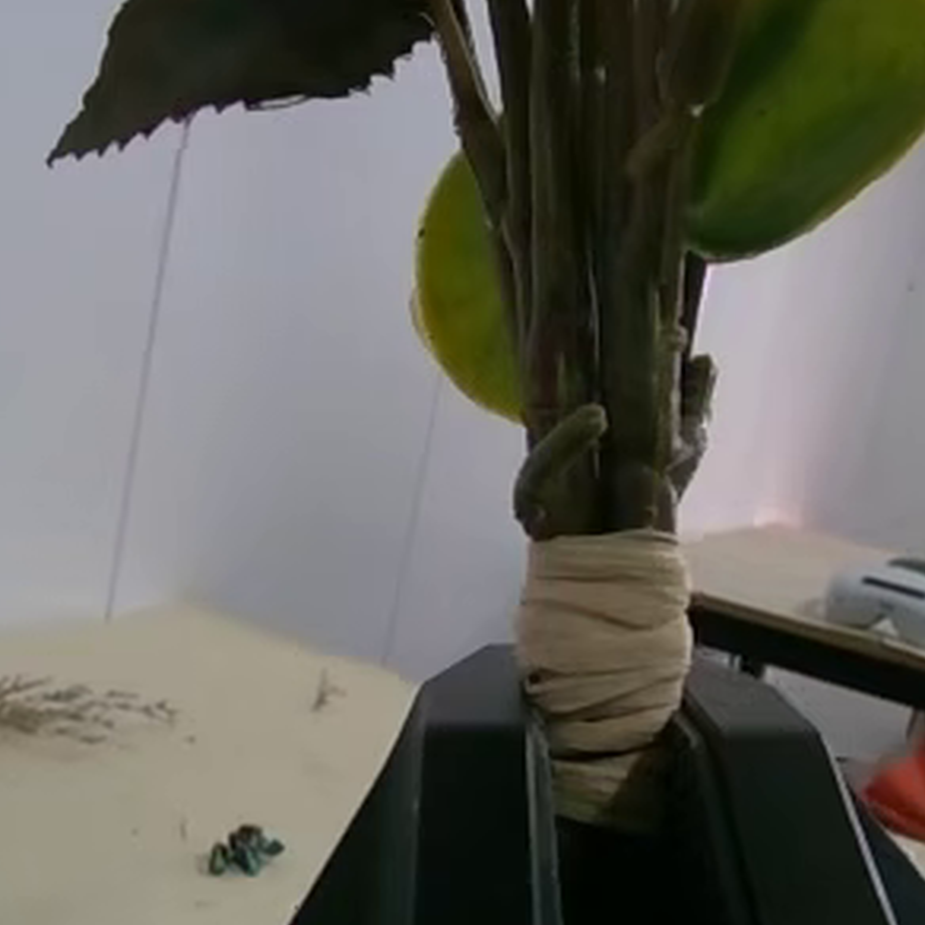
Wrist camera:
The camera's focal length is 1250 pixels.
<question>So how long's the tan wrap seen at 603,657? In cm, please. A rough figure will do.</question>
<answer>about 2 cm</answer>
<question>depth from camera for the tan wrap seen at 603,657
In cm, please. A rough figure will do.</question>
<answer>about 8 cm</answer>
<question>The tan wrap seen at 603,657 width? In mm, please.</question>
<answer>about 11 mm</answer>
